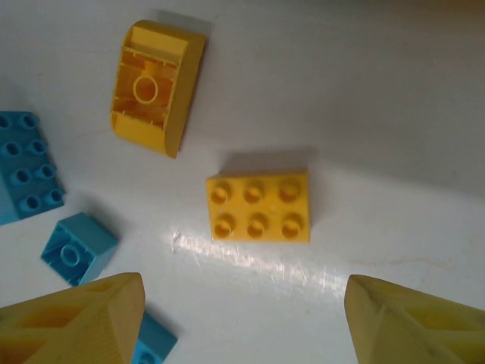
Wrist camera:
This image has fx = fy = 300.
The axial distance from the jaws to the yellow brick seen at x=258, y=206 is 0.049 m.
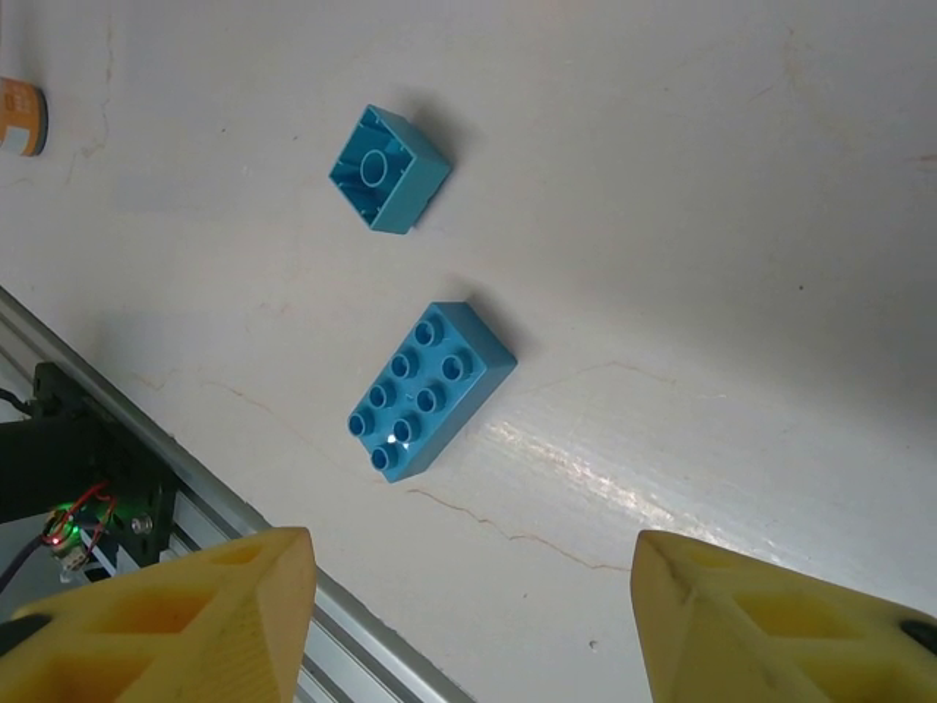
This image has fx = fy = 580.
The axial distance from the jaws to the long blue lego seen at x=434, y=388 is 0.099 m.
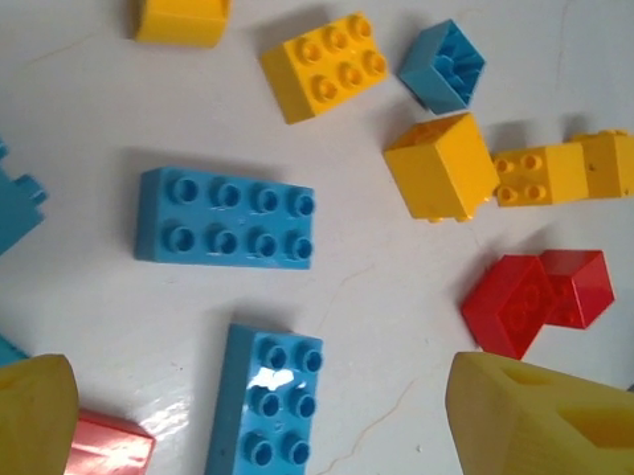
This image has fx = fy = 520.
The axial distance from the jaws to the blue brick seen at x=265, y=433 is 0.058 m.
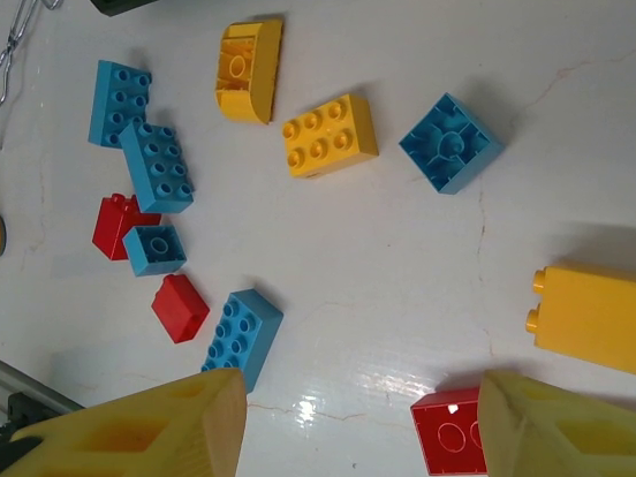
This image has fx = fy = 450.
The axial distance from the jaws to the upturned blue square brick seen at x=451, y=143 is 0.136 m.
